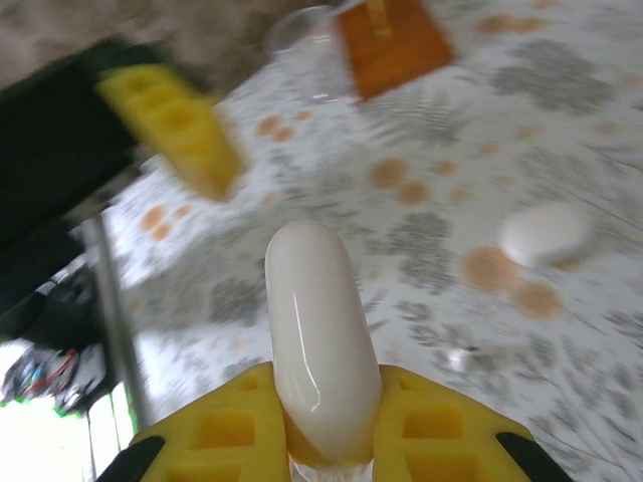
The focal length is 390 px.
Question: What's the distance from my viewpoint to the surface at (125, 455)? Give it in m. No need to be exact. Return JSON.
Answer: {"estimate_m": 0.06}

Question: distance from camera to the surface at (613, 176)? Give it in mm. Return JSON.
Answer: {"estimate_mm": 306}

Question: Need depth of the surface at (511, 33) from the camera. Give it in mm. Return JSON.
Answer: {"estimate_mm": 441}

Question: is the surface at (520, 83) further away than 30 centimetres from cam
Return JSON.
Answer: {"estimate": true}

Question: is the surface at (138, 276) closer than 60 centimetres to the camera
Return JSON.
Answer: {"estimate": true}

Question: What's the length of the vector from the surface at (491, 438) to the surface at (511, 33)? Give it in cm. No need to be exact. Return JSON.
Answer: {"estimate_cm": 50}

